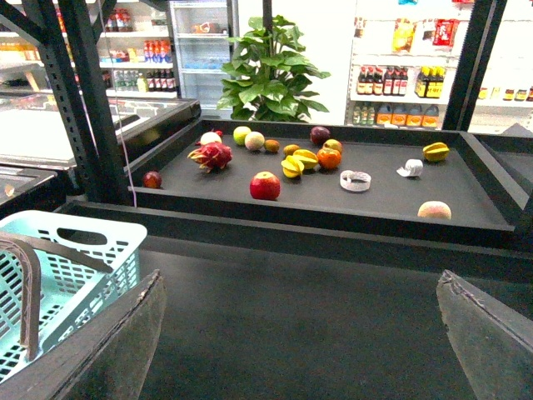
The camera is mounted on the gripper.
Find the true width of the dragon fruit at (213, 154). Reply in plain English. A gripper closing on the dragon fruit at (213, 154) needs an opening of about 11.0 cm.
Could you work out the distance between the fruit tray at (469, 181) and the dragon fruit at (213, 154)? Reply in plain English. As the crow flies, the fruit tray at (469, 181) to the dragon fruit at (213, 154) is 87.2 cm.
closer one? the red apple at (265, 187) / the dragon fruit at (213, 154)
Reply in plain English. Between the dragon fruit at (213, 154) and the red apple at (265, 187), the nearer to the camera turns out to be the red apple.
